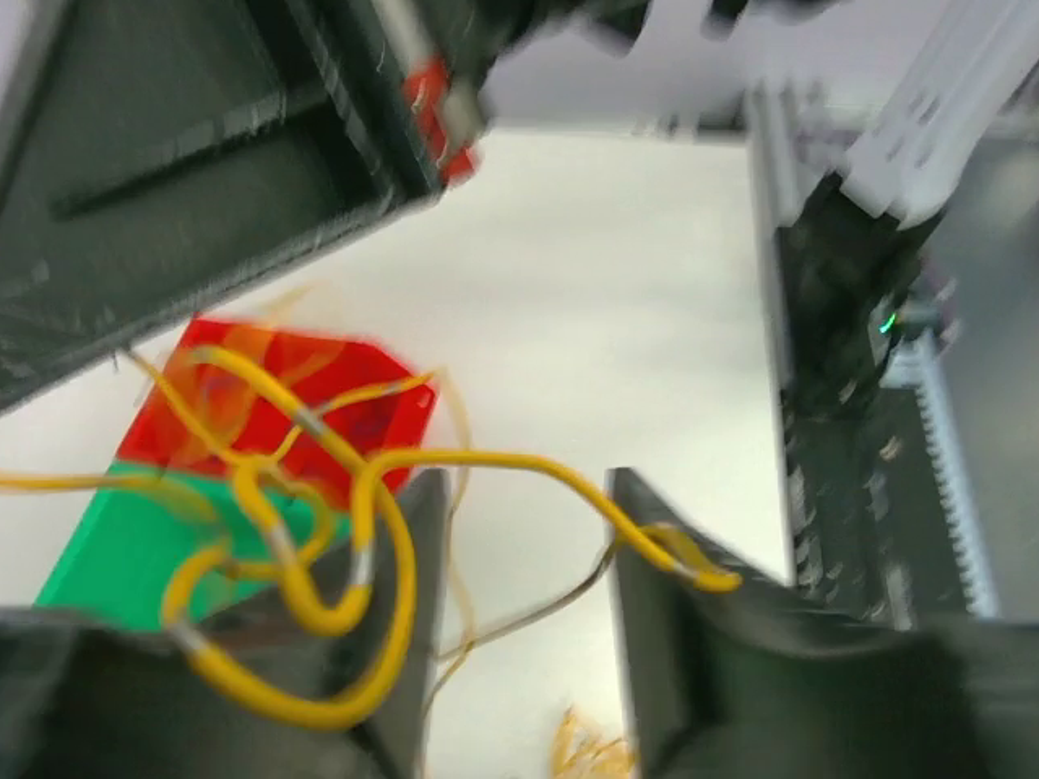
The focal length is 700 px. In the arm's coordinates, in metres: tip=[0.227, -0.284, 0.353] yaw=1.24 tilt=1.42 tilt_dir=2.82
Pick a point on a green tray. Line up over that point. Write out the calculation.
Green tray: at (130, 544)
Spot straight below the gripper: (562, 700)
Gap right in the image ≈ -0.281 m
Gap up in the image ≈ 0.093 m
Image right, in the arm's axes = (cos(yaw), sin(yaw)) = (cos(1.24), sin(1.24)) = (0.325, 0.946)
Image up, in the arm's axes = (-sin(yaw), cos(yaw)) = (-0.946, 0.325)
Move = gap right × image right + gap up × image up = -0.281 × (0.325, 0.946) + 0.093 × (-0.946, 0.325) = (-0.179, -0.236) m
Goal = tip + move = (0.227, -0.284) + (-0.179, -0.236) = (0.048, -0.520) m
Distance to move = √((-0.179)² + (-0.236)²) = 0.296 m
Already lined up (within 0.02 m)? 0.296 ≥ 0.02, so no
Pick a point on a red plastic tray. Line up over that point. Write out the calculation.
Red plastic tray: at (383, 422)
Spot straight below the gripper: (562, 700)
Gap right in the image ≈ -0.132 m
Gap up in the image ≈ 0.199 m
Image right, in the arm's axes = (cos(yaw), sin(yaw)) = (cos(1.24), sin(1.24)) = (0.325, 0.946)
Image up, in the arm's axes = (-sin(yaw), cos(yaw)) = (-0.946, 0.325)
Move = gap right × image right + gap up × image up = -0.132 × (0.325, 0.946) + 0.199 × (-0.946, 0.325) = (-0.231, -0.060) m
Goal = tip + move = (0.227, -0.284) + (-0.231, -0.060) = (-0.004, -0.344) m
Distance to move = √((-0.231)² + (-0.060)²) = 0.239 m
Already lined up (within 0.02 m)? 0.239 ≥ 0.02, so no
